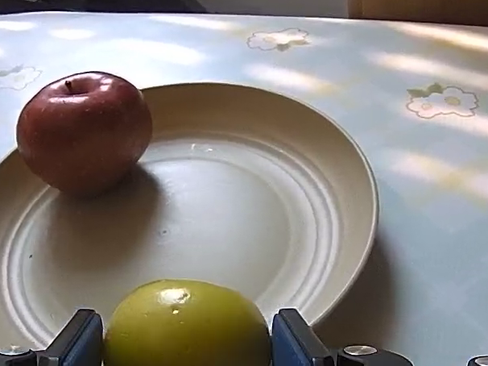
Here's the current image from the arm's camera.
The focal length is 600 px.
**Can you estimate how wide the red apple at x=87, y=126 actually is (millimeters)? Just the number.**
66

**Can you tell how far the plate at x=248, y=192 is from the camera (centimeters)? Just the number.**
30.2

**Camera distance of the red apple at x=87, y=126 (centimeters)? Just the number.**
28.6

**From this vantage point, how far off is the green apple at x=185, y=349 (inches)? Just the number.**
5.4

